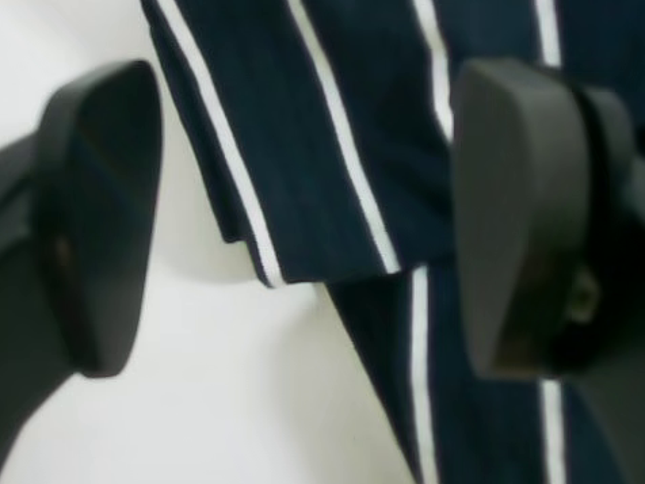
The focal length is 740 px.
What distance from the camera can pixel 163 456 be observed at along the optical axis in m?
0.20

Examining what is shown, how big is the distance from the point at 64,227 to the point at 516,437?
0.12m

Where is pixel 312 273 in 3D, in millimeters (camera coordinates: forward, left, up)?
(165, 2, -6)

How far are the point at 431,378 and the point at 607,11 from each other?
0.285ft

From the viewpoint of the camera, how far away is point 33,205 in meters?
0.08

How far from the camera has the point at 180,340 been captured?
0.19 m

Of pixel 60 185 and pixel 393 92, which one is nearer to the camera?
pixel 60 185

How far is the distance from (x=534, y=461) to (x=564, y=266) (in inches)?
3.79

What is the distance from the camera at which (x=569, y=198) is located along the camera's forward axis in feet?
0.26

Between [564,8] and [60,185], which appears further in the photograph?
[564,8]

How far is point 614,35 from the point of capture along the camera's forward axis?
5.81 inches

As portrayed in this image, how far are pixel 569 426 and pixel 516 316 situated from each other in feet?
0.29

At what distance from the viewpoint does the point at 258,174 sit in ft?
0.53

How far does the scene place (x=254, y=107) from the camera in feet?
0.52

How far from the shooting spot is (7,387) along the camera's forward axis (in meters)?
0.09

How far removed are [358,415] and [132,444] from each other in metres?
0.06

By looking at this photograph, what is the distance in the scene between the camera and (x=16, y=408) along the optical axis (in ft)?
0.29

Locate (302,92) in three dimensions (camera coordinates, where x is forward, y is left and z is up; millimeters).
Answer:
(156, 4, 32)

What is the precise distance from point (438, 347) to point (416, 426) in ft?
0.06

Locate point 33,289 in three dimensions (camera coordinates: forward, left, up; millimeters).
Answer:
(86, 33, -5)
